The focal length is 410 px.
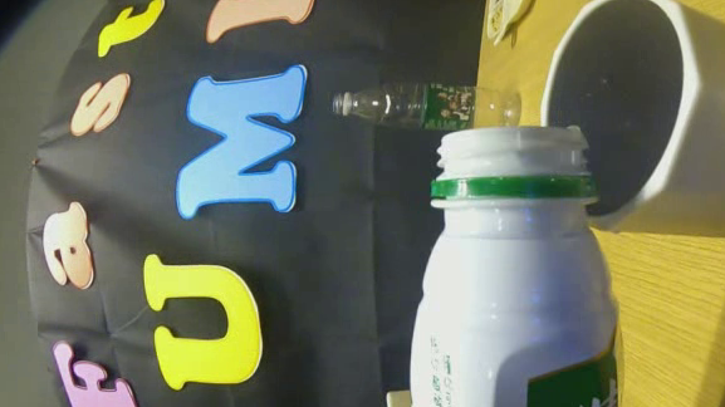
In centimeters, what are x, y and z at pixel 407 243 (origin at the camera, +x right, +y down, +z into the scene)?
(9.1, 9.1, 80.6)

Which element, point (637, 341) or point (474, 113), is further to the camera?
point (474, 113)

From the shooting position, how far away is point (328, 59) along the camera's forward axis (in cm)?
86.8

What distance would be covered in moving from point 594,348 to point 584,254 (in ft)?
0.079

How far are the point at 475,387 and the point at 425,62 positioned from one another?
88.6 cm

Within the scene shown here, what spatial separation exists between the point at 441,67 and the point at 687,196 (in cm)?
85.9

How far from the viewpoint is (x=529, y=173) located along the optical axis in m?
0.080

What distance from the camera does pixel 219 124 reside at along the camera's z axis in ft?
2.844

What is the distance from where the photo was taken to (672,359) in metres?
0.147

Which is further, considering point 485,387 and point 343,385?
point 343,385

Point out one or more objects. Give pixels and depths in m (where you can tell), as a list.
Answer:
- white plastic bottle (518, 382): 0.069 m
- small clear plastic bottle (420, 104)
- white cup (690, 136): 0.058 m

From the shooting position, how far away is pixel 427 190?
2.679ft

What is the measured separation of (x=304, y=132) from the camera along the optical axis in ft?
2.786

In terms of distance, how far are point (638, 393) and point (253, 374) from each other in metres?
0.799

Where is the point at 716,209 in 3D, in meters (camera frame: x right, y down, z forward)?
(0.082, -0.003, 0.069)

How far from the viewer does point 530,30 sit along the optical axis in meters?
0.451

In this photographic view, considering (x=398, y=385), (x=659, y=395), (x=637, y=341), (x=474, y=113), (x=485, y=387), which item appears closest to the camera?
(x=485, y=387)

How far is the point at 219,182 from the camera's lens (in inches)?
33.44
